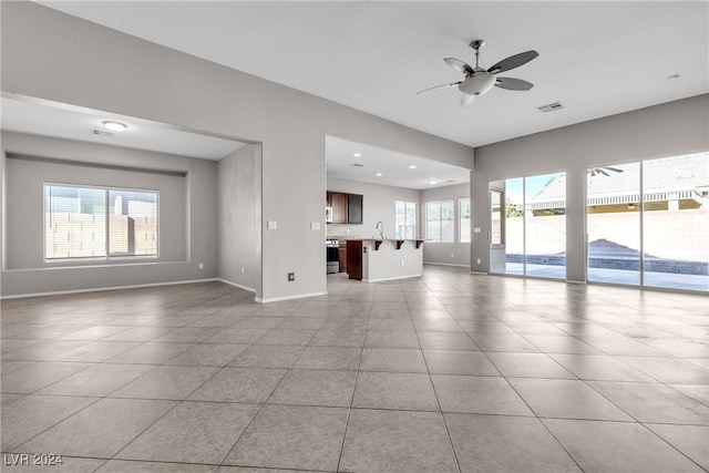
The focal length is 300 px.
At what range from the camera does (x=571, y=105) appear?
18.1ft

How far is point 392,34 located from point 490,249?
6.09 m

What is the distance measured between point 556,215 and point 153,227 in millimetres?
9378

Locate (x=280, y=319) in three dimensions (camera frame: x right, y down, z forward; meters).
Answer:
(-0.92, 1.04, 3.74)

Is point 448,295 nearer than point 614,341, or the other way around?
point 614,341

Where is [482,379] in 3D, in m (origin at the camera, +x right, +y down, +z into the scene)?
(0.92, 1.03, 2.16)

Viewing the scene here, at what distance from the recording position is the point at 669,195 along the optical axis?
18.4 feet

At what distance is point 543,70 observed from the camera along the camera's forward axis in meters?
4.31

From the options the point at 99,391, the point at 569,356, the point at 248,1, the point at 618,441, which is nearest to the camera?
the point at 618,441

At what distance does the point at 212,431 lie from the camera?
1583 mm

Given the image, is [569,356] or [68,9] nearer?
[569,356]

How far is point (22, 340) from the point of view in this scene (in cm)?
301

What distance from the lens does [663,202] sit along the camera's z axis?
222 inches

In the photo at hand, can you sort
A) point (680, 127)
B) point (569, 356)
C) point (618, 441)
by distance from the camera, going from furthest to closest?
point (680, 127), point (569, 356), point (618, 441)

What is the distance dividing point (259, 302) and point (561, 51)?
5424 millimetres

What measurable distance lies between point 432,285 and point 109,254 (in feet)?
23.1

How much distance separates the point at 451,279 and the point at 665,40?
523cm

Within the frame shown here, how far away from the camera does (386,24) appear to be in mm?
3365

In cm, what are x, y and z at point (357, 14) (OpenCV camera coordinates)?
(3, -237, 320)

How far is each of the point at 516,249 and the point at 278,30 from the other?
277 inches

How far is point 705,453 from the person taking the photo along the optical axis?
4.59ft

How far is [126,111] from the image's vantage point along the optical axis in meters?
3.41

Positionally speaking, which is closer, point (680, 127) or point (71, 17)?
point (71, 17)
